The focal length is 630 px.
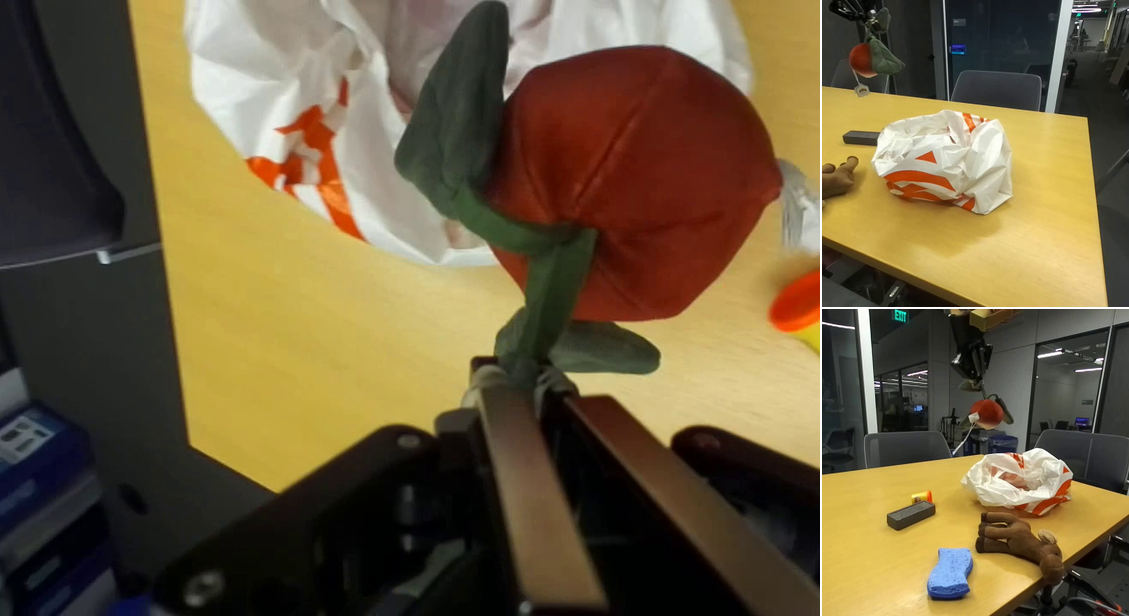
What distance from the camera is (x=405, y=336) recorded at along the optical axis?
65.3 centimetres

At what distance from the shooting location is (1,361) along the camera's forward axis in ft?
10.470

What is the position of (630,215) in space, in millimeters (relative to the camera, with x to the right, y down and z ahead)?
(49, -21, 140)

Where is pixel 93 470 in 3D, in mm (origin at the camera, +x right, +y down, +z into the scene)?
(-1739, 888, 3402)

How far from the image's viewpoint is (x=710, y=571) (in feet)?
0.259

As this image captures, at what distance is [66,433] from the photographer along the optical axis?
3.243m

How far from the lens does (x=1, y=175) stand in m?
0.767

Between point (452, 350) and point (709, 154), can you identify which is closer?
point (709, 154)

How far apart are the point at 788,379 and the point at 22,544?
3.600 m

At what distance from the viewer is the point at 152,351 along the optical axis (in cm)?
259.9

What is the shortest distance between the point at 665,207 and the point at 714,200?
0.011 meters

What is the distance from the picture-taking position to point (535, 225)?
0.144 meters

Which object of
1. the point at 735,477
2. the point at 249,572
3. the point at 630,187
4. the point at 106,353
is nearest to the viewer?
the point at 249,572

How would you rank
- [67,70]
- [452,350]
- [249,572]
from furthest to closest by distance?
1. [67,70]
2. [452,350]
3. [249,572]

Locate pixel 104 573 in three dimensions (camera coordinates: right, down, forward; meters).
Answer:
(-1.861, 1.623, 3.782)

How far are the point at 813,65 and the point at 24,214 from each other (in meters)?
0.827

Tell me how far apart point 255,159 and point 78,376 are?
2.996 metres

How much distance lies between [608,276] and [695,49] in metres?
0.269

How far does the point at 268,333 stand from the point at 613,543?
687 mm

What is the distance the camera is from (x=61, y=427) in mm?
3263

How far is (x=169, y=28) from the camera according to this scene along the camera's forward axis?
2.025ft

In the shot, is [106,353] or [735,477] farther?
[106,353]

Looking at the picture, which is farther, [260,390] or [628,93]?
[260,390]
